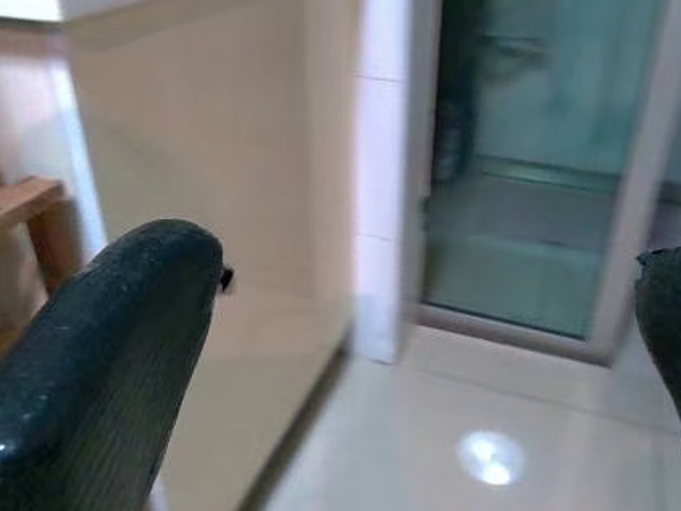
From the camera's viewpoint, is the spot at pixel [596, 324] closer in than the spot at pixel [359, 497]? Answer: No
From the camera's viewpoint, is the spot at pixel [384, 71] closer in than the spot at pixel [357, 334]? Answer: Yes
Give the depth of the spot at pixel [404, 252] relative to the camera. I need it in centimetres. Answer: 107.3 cm
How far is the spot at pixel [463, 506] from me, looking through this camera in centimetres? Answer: 93.7 cm
